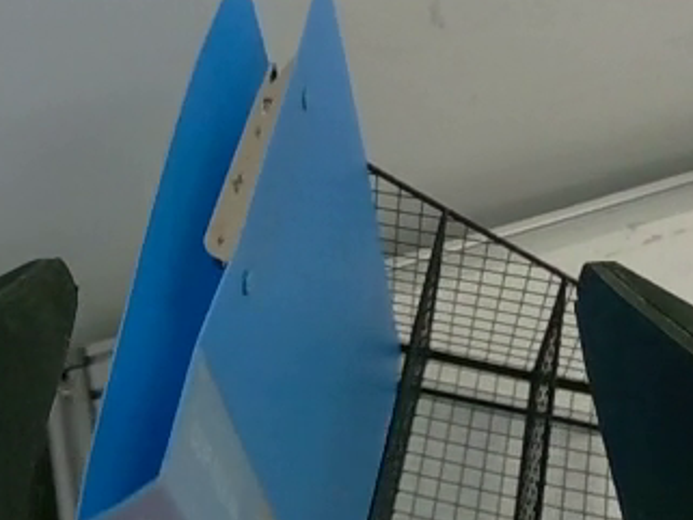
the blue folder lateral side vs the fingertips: Left
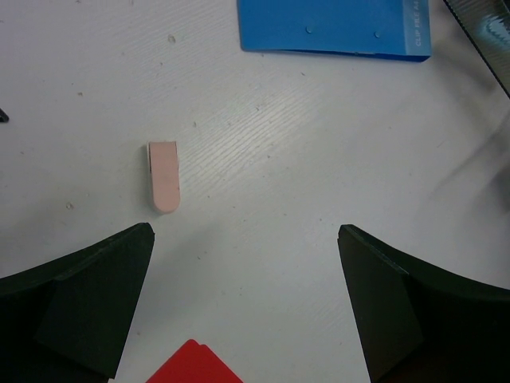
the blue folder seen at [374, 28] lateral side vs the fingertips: Right
